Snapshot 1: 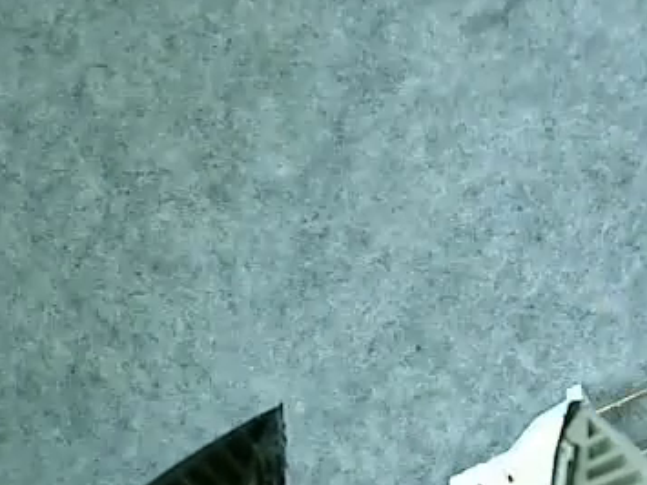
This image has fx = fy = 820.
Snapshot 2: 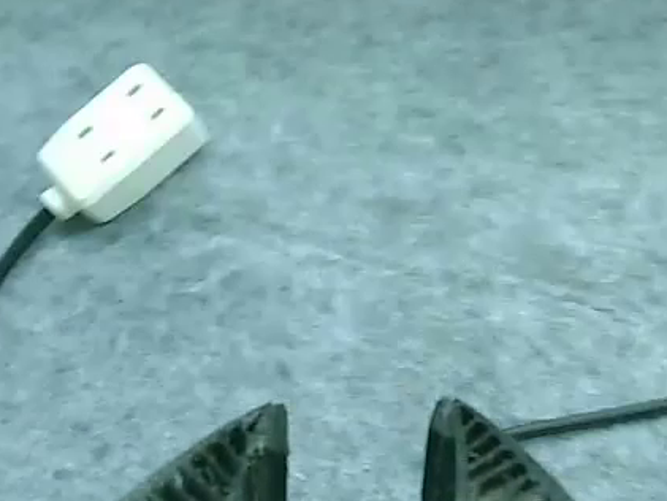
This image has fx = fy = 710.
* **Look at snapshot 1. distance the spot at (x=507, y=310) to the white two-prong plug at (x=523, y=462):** 3.7 cm
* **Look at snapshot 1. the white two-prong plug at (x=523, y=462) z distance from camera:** 19.1 cm
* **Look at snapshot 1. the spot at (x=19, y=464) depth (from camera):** 24.2 cm
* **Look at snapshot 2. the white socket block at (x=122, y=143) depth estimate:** 23.1 cm
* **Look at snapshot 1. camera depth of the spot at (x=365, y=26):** 18.6 cm
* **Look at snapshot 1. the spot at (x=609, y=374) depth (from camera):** 18.4 cm
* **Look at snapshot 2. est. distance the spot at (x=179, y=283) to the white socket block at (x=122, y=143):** 4.8 cm
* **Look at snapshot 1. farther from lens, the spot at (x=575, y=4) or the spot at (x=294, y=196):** the spot at (x=294, y=196)
